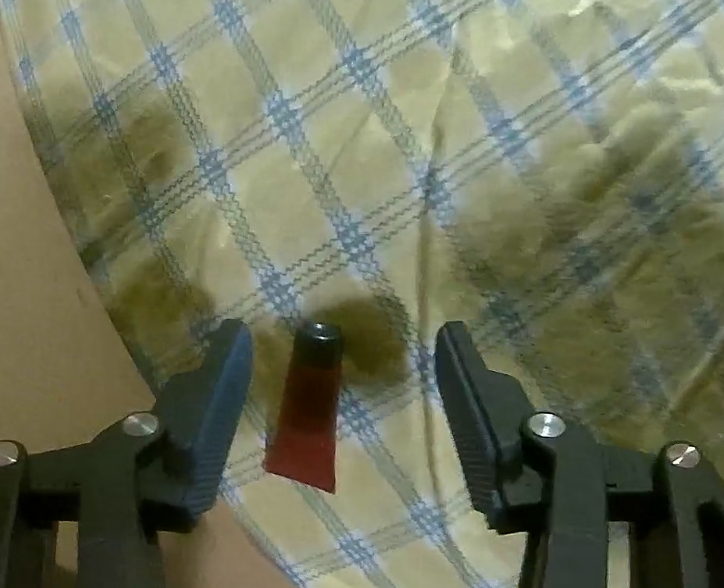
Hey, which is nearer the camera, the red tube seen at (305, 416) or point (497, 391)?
point (497, 391)

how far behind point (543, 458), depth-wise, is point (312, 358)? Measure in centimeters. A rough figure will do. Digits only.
7

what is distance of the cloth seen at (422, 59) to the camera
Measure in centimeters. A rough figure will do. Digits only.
14

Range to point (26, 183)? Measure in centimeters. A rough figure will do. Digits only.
14

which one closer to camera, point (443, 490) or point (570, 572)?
point (570, 572)

